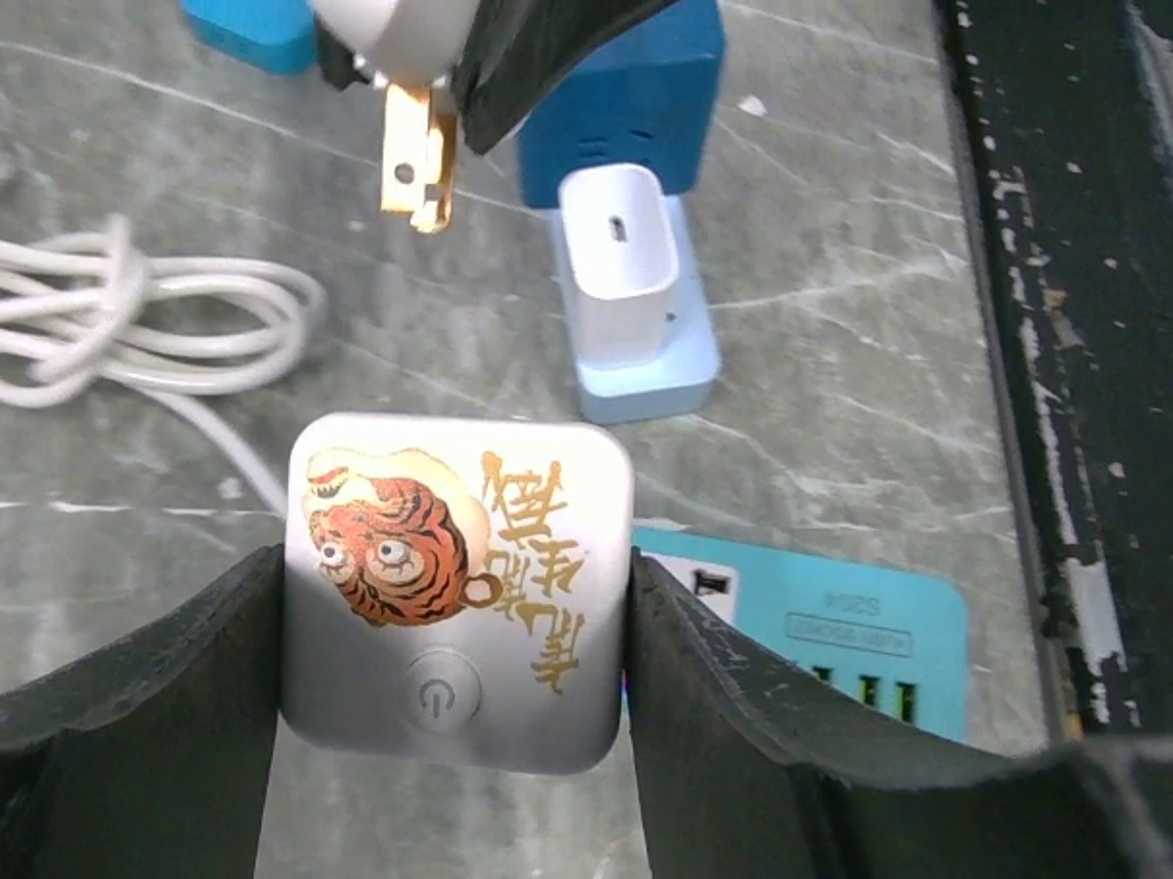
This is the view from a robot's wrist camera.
Edge to edge, how wide is the white plug at (616, 221), in centimetres? Just the number.
2.9
What is the depth value of the white plug at (616, 221), in centimetres? Just the number.
22.8
From where this photo was taken, how far away is the blue socket block at (628, 107), in centimetres? Just the number.
24.0
Next: overall length of the white plug at (616, 221). Give it in centimetres. Just the number.
5.8
Camera-to-light blue power strip at (866, 624) range, in centimetres? Just the number.
22.5
